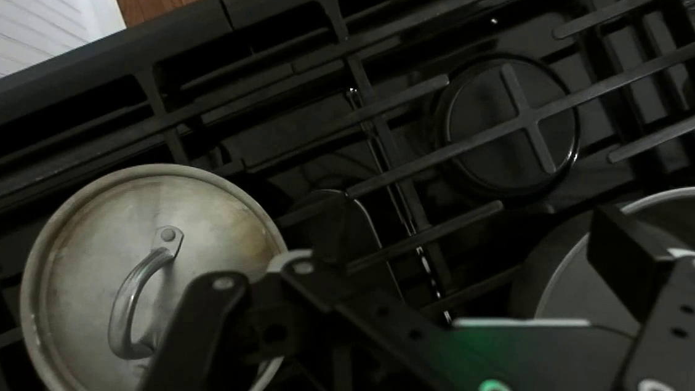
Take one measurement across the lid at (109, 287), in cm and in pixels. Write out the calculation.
Physical size ≈ 17.2 cm
Endpoints: (31, 357), (227, 182)
Size in the image = √((227 − 31)² + (357 − 182)²) = 263 px
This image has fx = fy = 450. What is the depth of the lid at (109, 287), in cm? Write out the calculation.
Depth = focal length × physical size / size in the image = 450 × 17.2 / 263 = 29.4 cm
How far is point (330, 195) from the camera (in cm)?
33.2
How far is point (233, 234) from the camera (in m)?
0.318
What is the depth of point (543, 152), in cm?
33.3
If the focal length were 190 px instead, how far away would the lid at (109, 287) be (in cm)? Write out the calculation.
Depth = focal length × physical size / size in the image = 190 × 17.2 / 263 = 12.4 cm
